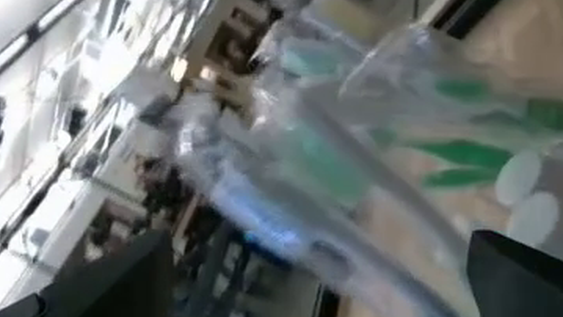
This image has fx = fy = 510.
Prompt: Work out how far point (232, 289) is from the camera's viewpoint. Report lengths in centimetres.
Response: 377.8 centimetres

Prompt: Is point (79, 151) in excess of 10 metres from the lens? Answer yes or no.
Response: No

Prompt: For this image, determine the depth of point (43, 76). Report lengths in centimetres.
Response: 473.1 centimetres

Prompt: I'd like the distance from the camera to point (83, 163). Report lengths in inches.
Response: 196.8 inches

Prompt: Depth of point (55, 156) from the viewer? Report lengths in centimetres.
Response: 495.0 centimetres

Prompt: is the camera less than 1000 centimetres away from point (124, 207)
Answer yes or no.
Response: Yes

